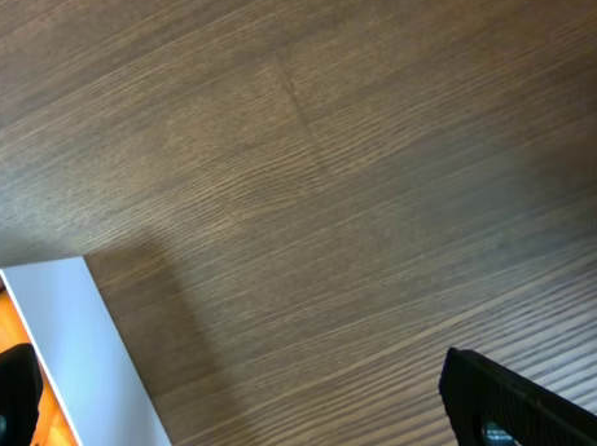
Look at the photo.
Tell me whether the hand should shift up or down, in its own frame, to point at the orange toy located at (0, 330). Down
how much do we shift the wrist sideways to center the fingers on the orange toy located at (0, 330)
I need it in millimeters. 153 millimeters to the left
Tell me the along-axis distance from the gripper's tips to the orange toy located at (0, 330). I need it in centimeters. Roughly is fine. Roughly 13 centimeters
